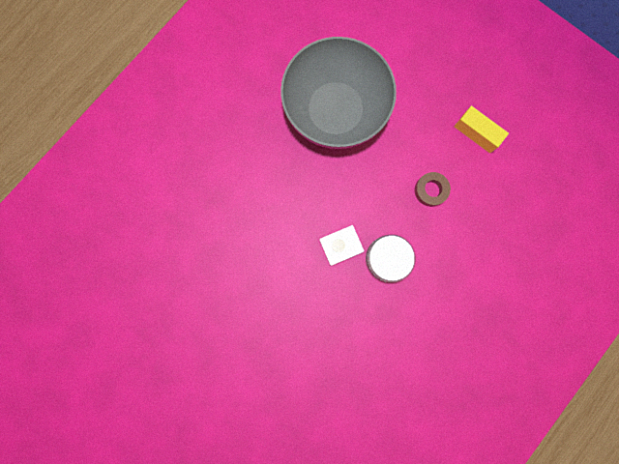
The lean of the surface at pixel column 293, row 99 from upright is 36°.
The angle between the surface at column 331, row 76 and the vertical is 50°.
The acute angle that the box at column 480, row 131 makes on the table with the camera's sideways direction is 38°.
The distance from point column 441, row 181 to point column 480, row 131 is 11.2 centimeters.
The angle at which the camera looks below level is 83°.
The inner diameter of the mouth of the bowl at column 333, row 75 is 19.4 centimeters.
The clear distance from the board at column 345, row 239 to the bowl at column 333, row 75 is 13.9 centimeters.
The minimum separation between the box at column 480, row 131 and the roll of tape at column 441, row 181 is 9.7 centimeters.
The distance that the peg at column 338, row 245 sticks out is 1.0 centimeters.
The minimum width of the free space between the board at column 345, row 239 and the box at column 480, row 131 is 27.5 centimeters.
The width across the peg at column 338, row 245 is 2.6 centimeters.
